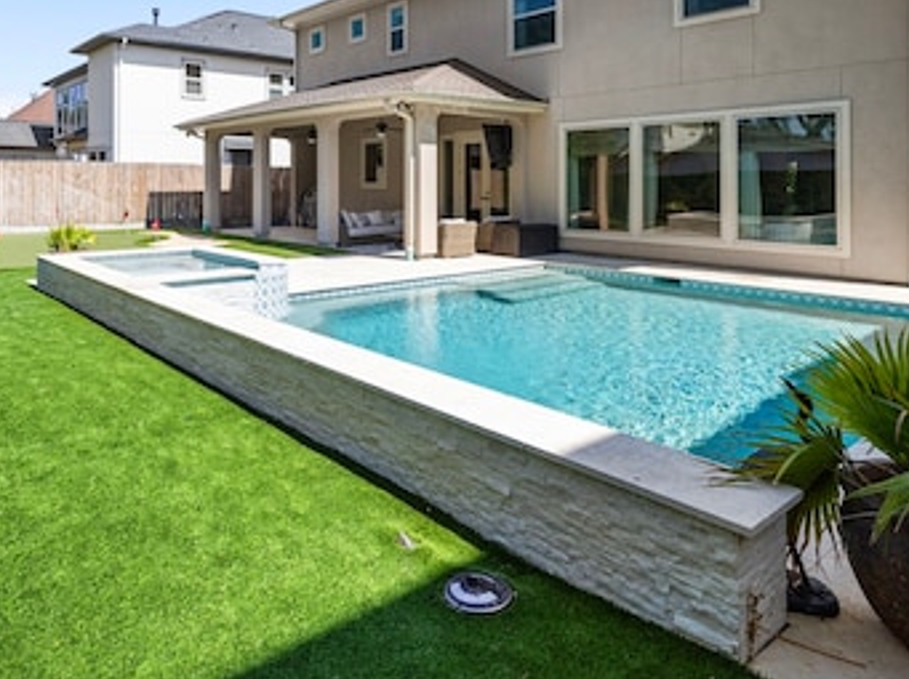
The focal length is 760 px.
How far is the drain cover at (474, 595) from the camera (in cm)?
321.9
